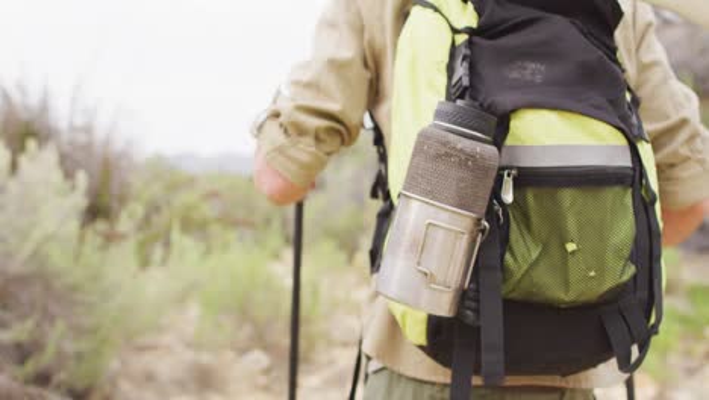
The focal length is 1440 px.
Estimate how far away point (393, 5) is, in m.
1.731
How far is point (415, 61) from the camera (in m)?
1.617
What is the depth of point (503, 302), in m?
1.603
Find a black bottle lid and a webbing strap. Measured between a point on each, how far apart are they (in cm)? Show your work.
Black bottle lid: at (465, 120), depth ≈ 152.7 cm
Webbing strap: at (491, 306), depth ≈ 156.0 cm
Offset in the image plane ≈ 20.2 cm
Depth offset = 156.0 - 152.7 = 3.3 cm
Straight-line distance = √(offset in the image plane² + depth offset²) = √(20.2² + 3.3²) = 20.5 cm
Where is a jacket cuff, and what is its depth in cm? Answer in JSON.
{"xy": [290, 153], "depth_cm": 178.9}
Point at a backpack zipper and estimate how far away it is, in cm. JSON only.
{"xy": [562, 178], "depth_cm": 156.9}
